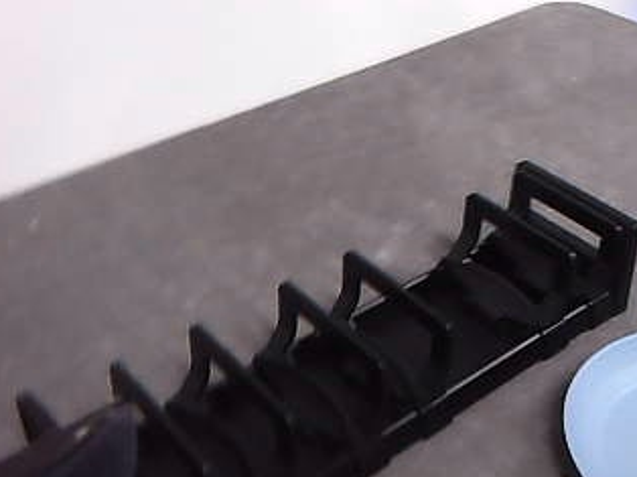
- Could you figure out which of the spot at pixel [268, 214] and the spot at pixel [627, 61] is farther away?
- the spot at pixel [627, 61]
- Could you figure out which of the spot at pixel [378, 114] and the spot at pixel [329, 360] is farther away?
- the spot at pixel [378, 114]
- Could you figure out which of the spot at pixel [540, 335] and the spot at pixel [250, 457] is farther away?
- the spot at pixel [540, 335]
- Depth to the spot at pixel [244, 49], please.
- approximately 0.916 m
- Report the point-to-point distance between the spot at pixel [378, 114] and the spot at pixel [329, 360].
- approximately 0.388 m
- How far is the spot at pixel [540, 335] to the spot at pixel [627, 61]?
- approximately 0.510 m
